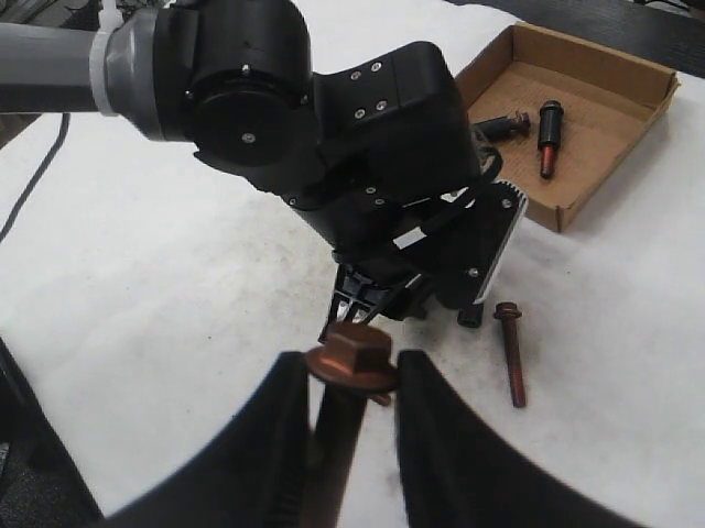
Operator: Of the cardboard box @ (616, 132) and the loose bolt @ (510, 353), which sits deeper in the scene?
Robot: the cardboard box
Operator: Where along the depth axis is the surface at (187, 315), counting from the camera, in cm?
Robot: roughly 51.3 centimeters
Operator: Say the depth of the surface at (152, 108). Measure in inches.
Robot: roughly 9.2 inches
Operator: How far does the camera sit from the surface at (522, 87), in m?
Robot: roughly 0.517 meters
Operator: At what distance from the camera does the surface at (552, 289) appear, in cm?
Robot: roughly 41.5 centimeters
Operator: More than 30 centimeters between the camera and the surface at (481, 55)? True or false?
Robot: true
